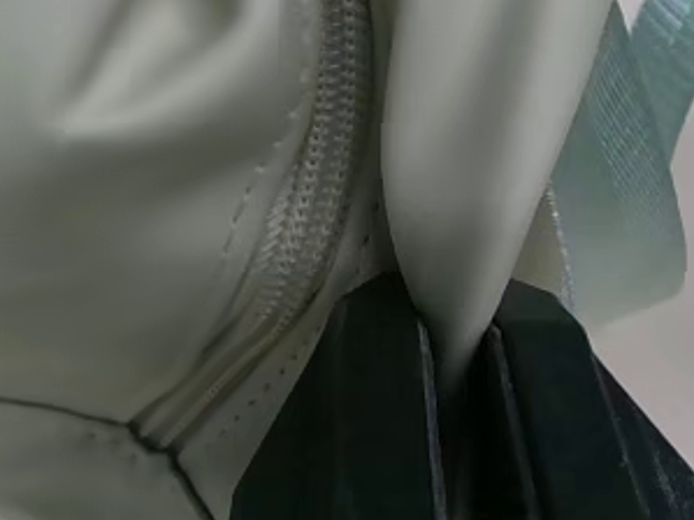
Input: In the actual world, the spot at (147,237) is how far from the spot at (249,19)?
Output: 0.024m
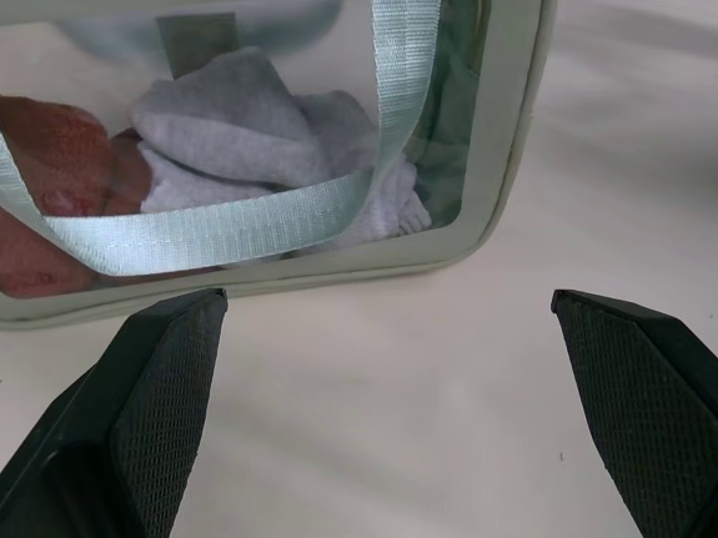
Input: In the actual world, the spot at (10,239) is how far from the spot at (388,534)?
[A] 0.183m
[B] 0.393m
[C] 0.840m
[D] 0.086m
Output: A
